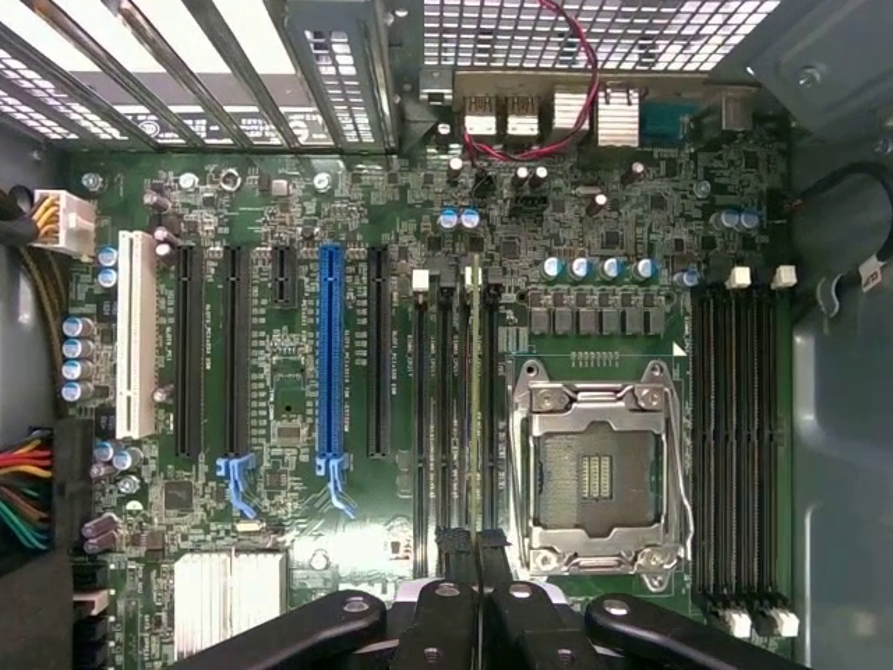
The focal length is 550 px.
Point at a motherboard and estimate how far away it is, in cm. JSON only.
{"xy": [357, 356], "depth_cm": 24.0}
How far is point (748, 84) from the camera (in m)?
0.217
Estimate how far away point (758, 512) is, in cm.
24.5
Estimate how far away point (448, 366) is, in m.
0.240
